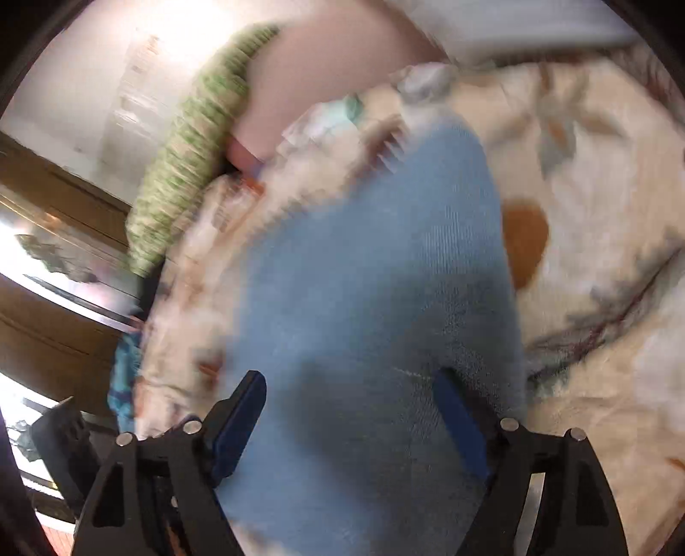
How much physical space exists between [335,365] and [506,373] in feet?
0.36

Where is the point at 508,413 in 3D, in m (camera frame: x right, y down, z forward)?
(0.080, 0.055, 0.104)

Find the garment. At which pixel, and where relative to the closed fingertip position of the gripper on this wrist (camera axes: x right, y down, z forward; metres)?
[363,300], offset (0.010, -0.037, 0.055)

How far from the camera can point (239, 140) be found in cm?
42.8

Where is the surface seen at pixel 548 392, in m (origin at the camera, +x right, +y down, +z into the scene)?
(0.102, 0.047, 0.099)

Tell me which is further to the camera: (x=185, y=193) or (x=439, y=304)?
(x=185, y=193)

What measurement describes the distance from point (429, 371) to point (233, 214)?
444 mm

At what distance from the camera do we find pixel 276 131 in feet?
1.31

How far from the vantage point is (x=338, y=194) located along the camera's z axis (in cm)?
25.8

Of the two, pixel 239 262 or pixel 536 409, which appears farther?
pixel 239 262

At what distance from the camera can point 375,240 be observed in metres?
0.20

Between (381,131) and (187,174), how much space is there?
417 mm

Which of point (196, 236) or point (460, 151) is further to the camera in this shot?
point (196, 236)

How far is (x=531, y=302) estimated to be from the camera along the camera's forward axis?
0.12m

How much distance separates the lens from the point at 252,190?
0.42 m

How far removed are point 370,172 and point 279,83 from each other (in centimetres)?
29.0

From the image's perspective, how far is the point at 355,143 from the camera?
0.28 meters

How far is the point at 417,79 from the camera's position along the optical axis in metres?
0.23

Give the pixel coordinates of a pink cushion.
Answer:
(326, 69)
